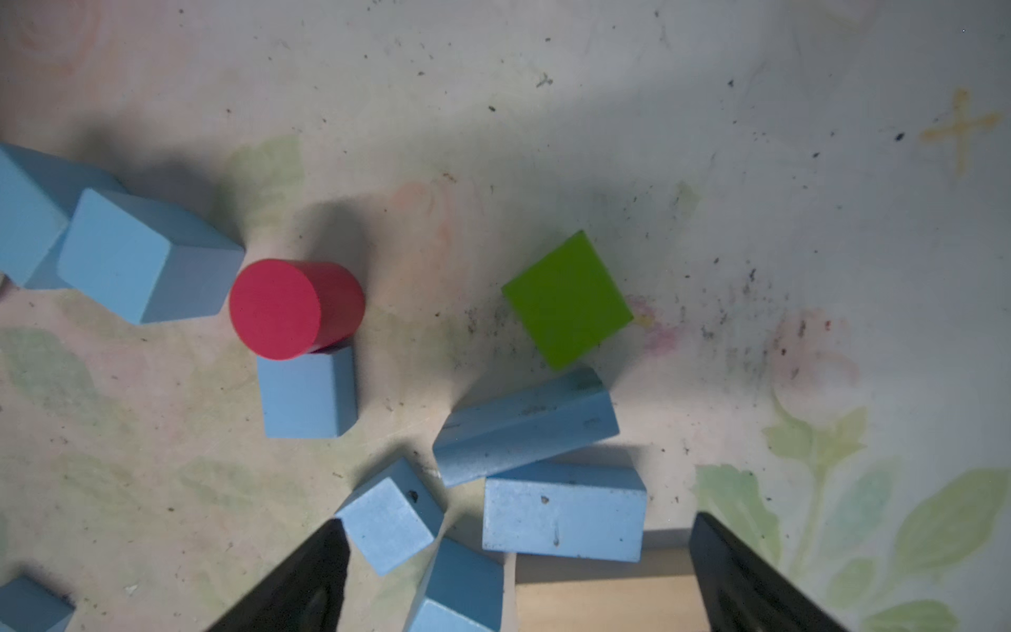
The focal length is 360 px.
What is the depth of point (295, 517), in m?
0.15
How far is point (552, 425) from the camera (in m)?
0.12
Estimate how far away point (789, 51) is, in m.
0.12
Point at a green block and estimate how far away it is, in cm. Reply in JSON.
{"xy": [566, 299], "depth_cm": 10.7}
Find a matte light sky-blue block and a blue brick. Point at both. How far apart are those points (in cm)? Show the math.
Matte light sky-blue block: pixel (556, 510), depth: about 13.3 cm
Blue brick: pixel (391, 514), depth: about 13.5 cm
Difference in the image plane: about 6.2 cm
Depth difference = 13.5 - 13.3 = 0.2 cm
Straight-line distance = sqrt(difference in the image plane^2 + depth difference^2) = sqrt(6.2^2 + 0.2^2) = 6.2 cm
